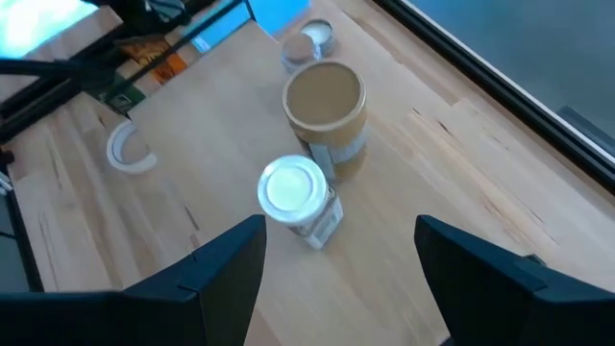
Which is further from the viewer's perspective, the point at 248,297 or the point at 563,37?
the point at 563,37

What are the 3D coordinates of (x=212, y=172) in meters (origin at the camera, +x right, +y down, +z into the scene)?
(-0.107, -0.003, 0.331)

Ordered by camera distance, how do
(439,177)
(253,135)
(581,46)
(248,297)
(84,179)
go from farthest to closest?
1. (581,46)
2. (84,179)
3. (439,177)
4. (253,135)
5. (248,297)

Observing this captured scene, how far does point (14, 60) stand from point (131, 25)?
19.0 cm

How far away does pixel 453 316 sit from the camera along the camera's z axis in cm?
8.3

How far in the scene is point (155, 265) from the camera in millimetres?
462

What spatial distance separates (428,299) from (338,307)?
0.07 metres

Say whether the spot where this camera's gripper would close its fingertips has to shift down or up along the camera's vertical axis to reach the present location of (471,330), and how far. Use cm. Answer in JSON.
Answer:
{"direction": "down", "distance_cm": 1.9}

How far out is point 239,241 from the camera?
0.269 ft

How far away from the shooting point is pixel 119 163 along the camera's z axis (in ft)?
1.71

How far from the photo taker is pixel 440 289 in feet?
0.29

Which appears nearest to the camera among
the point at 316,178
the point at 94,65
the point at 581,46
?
the point at 316,178

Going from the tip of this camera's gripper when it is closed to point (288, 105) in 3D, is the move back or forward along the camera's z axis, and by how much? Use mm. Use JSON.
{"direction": "forward", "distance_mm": 107}

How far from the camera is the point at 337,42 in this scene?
1.804 ft

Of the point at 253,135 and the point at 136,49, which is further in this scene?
the point at 136,49

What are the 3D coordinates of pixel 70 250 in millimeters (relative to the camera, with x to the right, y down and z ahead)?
(-388, 120, 494)

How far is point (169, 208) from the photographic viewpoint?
19.35 inches

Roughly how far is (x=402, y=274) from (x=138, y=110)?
0.35 m

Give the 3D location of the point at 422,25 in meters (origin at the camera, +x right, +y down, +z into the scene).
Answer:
(0.183, -0.251, 0.521)

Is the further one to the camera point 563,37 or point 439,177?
point 563,37

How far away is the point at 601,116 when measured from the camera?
3.880 feet

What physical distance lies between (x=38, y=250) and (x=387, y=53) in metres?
0.66

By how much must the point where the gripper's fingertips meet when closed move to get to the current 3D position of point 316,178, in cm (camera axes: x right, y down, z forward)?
(-0.9, -1.7, 7.5)

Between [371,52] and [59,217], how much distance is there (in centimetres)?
59.5

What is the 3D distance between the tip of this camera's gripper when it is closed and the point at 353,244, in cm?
18.3

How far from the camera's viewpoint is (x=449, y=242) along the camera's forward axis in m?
0.08

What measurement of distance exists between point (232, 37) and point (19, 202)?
1.608 feet
